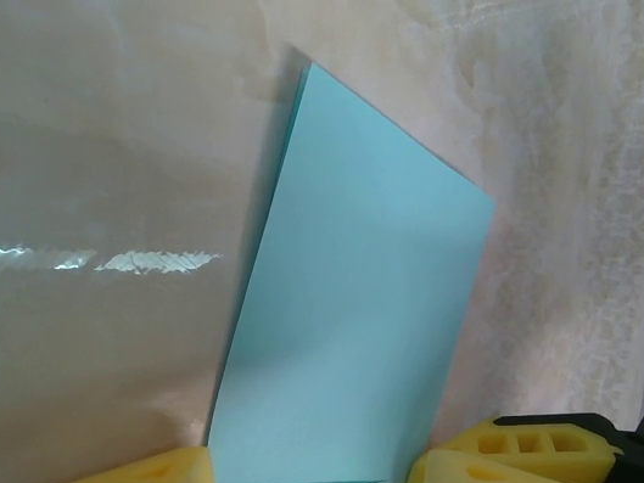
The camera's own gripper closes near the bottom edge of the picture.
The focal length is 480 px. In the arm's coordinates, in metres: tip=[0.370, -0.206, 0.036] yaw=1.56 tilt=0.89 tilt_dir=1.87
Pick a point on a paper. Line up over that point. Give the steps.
Paper: at (364, 273)
Spot straight below the gripper: (249, 437)
Offset right in the picture ≈ 0.041 m
Offset up in the picture ≈ 0.031 m
Picture right, in the arm's axes = (cos(yaw), sin(yaw)) = (cos(1.56), sin(1.56)) = (0.011, 1.000)
Picture up, in the arm's axes = (-sin(yaw), cos(yaw)) = (-1.000, 0.011)
Move = offset right · picture right + offset up · picture up = 0.041 · (0.011, 1.000) + 0.031 · (-1.000, 0.011) = (-0.031, 0.041) m
Goal = tip + move = (0.370, -0.206) + (-0.031, 0.041) = (0.339, -0.165) m
Distance to move = √((-0.031)² + 0.041²) = 0.051 m
Lined up before moving (within 0.02 m)? 0.051 ≥ 0.02, so no
